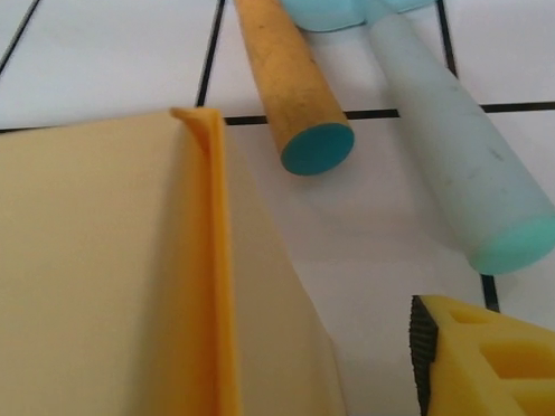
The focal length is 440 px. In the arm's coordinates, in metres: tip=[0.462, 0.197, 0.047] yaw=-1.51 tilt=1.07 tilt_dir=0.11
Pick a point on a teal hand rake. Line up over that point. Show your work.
Teal hand rake: at (289, 75)
Spot straight below the gripper: (350, 353)
Gap right in the picture ≈ -0.015 m
Gap up in the picture ≈ 0.082 m
Picture right, in the arm's axes = (cos(yaw), sin(yaw)) = (cos(-1.51), sin(-1.51)) = (0.061, -0.998)
Picture up, in the arm's axes = (-sin(yaw), cos(yaw)) = (0.998, 0.061)
Move = gap right × picture right + gap up × picture up = -0.015 × (0.061, -0.998) + 0.082 × (0.998, 0.061) = (0.081, 0.020) m
Target = tip + move = (0.462, 0.197) + (0.081, 0.020) = (0.543, 0.217) m
Length of the move = √(0.081² + 0.020²) = 0.083 m
Lined up to begin with (within 0.02 m)? 0.083 ≥ 0.02, so no
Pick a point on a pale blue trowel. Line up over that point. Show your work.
Pale blue trowel: at (417, 109)
Spot straight below the gripper: (350, 353)
Gap right in the picture ≈ 0.026 m
Gap up in the picture ≈ 0.064 m
Picture right, in the arm's axes = (cos(yaw), sin(yaw)) = (cos(-1.51), sin(-1.51)) = (0.061, -0.998)
Picture up, in the arm's axes = (-sin(yaw), cos(yaw)) = (0.998, 0.061)
Move = gap right × picture right + gap up × picture up = 0.026 × (0.061, -0.998) + 0.064 × (0.998, 0.061) = (0.065, -0.022) m
Target = tip + move = (0.462, 0.197) + (0.065, -0.022) = (0.527, 0.175) m
Length of the move = √(0.065² + (-0.022)²) = 0.069 m
Lined up to begin with (within 0.02 m)? 0.069 ≥ 0.02, so no
